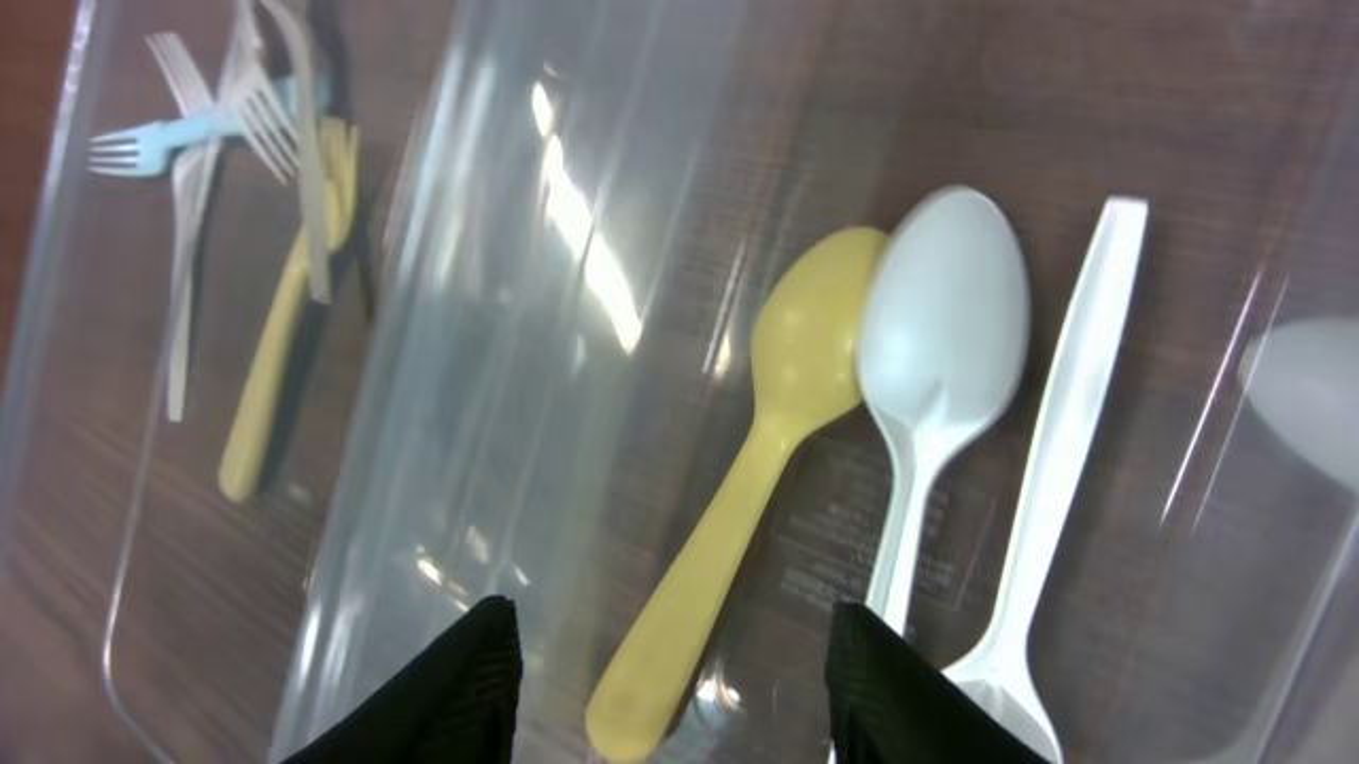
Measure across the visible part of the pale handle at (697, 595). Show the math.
Real size ≈ 1.8 cm
Endpoints: (663, 578), (720, 606)
Size in pixels = sqrt((720 - 663)^2 + (606 - 578)^2) = 64 px
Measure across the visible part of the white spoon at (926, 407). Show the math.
Real size ≈ 2.9 cm
Endpoints: (863, 392), (991, 424)
Size in pixels = sqrt((991 - 863)^2 + (424 - 392)^2) = 132 px
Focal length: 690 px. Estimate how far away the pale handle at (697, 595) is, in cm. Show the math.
Depth = focal length * real size / size in pixels = 690 * 1.8 / 64 = 19.4 cm
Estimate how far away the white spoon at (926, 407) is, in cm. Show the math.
Depth = focal length * real size / size in pixels = 690 * 2.9 / 132 = 15.2 cm
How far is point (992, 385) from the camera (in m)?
0.152
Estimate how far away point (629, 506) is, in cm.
20.3
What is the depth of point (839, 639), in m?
0.089
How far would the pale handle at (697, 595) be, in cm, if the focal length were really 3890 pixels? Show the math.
Depth = focal length * real size / size in pixels = 3890 * 1.8 / 64 = 109.4 cm
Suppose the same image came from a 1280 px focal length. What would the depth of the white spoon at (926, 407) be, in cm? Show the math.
Depth = focal length * real size / size in pixels = 1280 * 2.9 / 132 = 28.1 cm
